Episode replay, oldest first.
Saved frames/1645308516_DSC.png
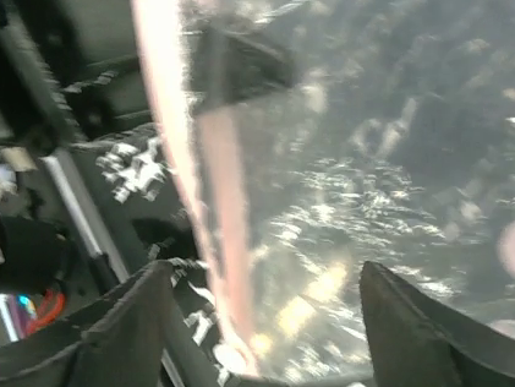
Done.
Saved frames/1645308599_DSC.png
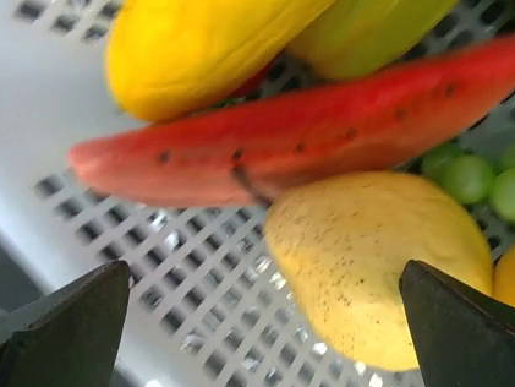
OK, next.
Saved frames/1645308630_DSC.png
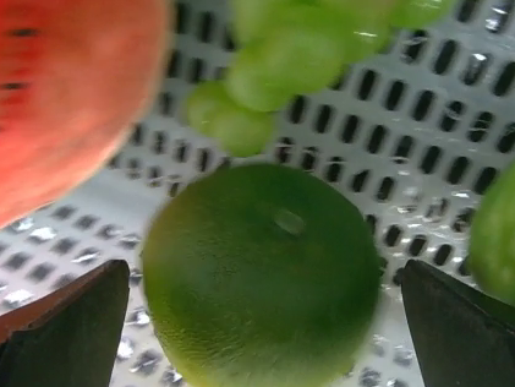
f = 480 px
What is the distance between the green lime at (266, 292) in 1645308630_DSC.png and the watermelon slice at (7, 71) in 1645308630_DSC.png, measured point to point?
89 millimetres
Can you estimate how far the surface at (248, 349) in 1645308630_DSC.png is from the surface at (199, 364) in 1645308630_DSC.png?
15 millimetres
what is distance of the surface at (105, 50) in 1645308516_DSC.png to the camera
169 millimetres
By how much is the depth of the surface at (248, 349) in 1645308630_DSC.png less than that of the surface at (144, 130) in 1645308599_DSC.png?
48 millimetres
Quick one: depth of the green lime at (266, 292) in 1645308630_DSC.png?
122 millimetres
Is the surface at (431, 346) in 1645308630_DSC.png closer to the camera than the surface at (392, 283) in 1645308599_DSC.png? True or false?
True
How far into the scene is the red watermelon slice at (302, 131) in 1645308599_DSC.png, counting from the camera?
159 millimetres
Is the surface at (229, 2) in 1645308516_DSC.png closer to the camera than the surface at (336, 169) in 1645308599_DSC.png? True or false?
False
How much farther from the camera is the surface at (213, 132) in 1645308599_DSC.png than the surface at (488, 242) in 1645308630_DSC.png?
50 millimetres
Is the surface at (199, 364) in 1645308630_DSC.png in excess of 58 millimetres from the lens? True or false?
True
